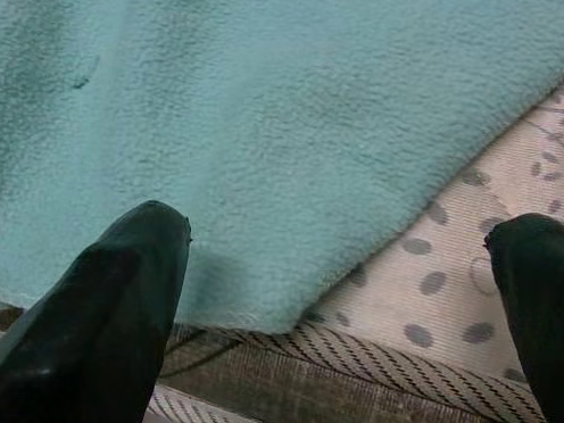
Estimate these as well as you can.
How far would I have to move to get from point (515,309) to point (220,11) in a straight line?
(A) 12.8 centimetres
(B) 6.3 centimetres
A
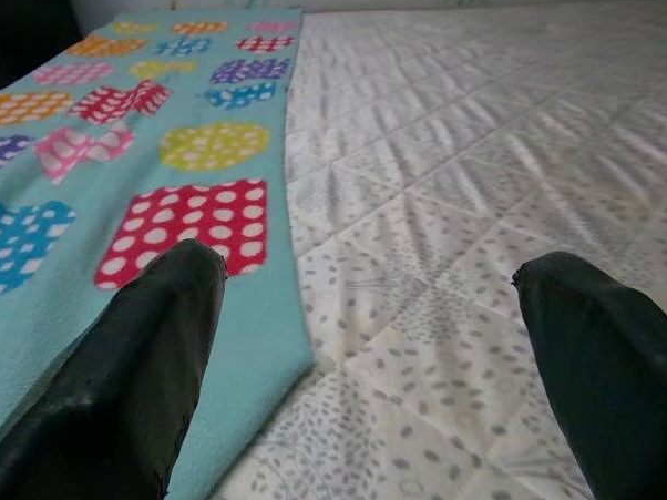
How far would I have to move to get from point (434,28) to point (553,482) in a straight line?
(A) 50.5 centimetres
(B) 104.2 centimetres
B
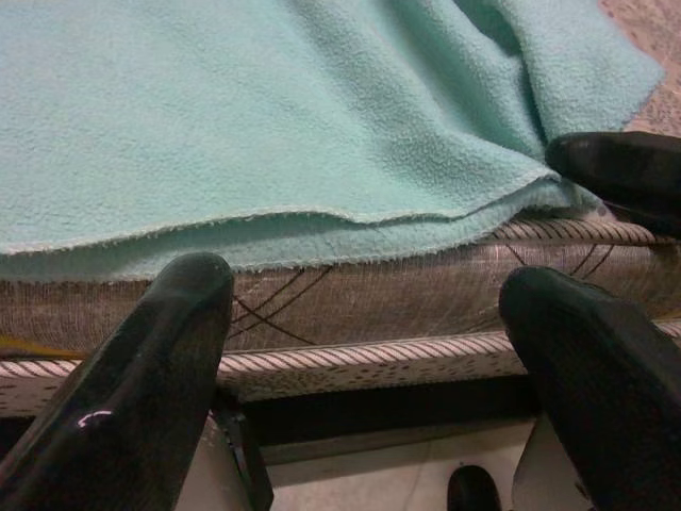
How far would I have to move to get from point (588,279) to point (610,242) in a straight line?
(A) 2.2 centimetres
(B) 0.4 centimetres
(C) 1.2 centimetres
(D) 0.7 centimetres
A
